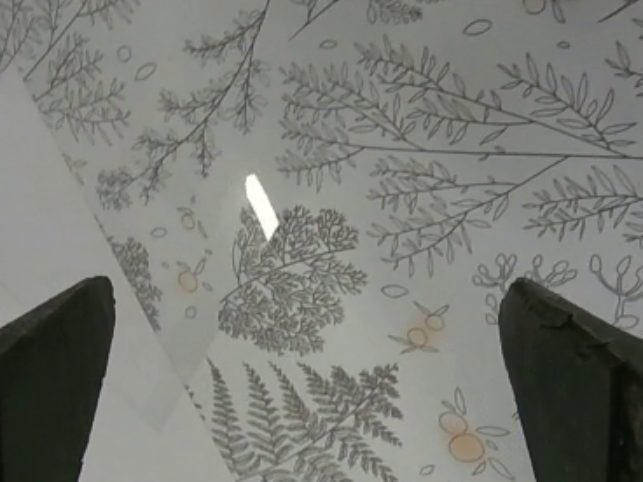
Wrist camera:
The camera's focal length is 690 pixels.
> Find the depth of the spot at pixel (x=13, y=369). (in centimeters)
approx. 10.1 centimetres
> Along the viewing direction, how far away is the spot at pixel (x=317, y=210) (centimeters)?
approx. 23.6 centimetres
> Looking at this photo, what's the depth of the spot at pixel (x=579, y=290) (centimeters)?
approx. 20.4 centimetres
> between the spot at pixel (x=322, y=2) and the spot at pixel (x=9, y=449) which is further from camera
the spot at pixel (x=322, y=2)
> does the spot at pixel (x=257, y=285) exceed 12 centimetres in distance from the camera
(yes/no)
yes
